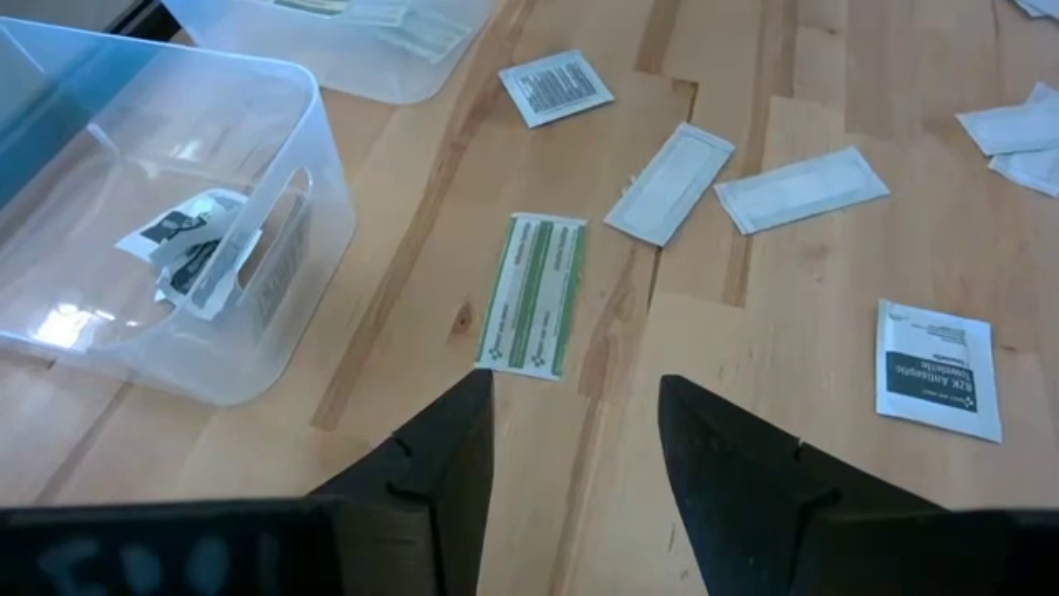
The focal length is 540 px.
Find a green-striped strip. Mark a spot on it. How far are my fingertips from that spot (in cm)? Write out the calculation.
Where the fingertips would meet: at (583, 396), depth ~ 11.0 cm
Green-striped strip: at (533, 297), depth ~ 26.1 cm
Ahead = object depth - fingertip depth = 26.1 - 11.0 = 15.1 cm
Right of the fingertips ~ -1.0 cm
Down from the fingertips ~ -2.2 cm
Total distance = sqrt(ahead**2 + right**2 + down**2) = sqrt(15.1**2 + (-1.0)**2 + (-2.2)**2) = 15.3 cm
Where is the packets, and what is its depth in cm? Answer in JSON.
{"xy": [937, 371], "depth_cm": 23.6}
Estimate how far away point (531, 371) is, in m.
0.243
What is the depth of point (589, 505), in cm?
21.4
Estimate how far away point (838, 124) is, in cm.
31.3
